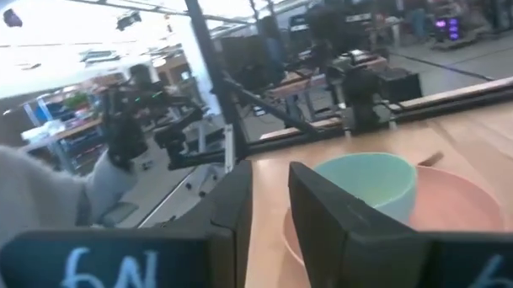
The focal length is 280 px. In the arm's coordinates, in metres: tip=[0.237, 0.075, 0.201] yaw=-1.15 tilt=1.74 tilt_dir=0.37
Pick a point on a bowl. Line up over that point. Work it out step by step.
Bowl: pixel (370, 178)
Where the gripper would land: below the picture
Error right in the picture ≈ 0.133 m
Error up in the picture ≈ 0.269 m
Picture right, in the arm's axes = (cos(yaw), sin(yaw)) = (cos(-1.15), sin(-1.15)) = (0.408, -0.913)
Picture up, in the arm's axes = (-sin(yaw), cos(yaw)) = (0.913, 0.408)
Move = error right × picture right + error up × picture up = 0.133 × (0.408, -0.913) + 0.269 × (0.913, 0.408) = (0.300, -0.012) m
Goal = tip + move = (0.237, 0.075) + (0.300, -0.012) = (0.537, 0.063) m
Length of the move = √(0.300² + (-0.012)²) = 0.300 m
Lined up to begin with (within 0.02 m)? 0.300 ≥ 0.02, so no
